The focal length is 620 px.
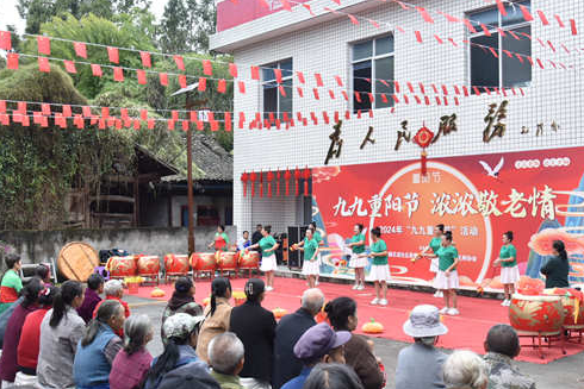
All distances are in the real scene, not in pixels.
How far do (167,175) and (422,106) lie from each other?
393 inches

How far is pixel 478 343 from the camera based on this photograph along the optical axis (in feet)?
28.0

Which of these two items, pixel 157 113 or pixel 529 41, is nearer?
pixel 529 41

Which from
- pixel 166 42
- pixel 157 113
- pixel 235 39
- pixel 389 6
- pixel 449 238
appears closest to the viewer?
pixel 449 238

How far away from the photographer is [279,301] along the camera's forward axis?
42.0 feet

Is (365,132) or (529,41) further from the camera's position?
(365,132)

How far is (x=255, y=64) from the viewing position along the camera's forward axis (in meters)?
18.0

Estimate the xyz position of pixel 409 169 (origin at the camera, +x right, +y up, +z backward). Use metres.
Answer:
(2.64, 0.57, -14.02)

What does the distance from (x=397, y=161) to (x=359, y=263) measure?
8.18 ft

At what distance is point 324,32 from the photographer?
16.0 meters

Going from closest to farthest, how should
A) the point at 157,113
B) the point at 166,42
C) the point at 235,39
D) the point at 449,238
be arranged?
the point at 449,238, the point at 235,39, the point at 157,113, the point at 166,42

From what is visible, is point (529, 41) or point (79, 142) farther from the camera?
point (79, 142)

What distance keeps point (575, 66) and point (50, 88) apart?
13.7 meters

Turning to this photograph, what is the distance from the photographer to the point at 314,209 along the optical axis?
16184 mm

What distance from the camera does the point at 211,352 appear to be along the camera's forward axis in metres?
3.42

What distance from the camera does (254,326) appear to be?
193 inches

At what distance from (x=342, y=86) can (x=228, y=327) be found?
432 inches

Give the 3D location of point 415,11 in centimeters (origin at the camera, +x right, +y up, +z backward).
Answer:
(273, 407, -1374)

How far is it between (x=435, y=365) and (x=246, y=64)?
613 inches

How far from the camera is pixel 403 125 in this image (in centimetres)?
1420

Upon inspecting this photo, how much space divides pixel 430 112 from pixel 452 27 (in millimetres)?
1839

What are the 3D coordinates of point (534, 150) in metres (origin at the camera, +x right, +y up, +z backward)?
(4.61, 0.84, -11.90)

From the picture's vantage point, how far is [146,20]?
106 ft
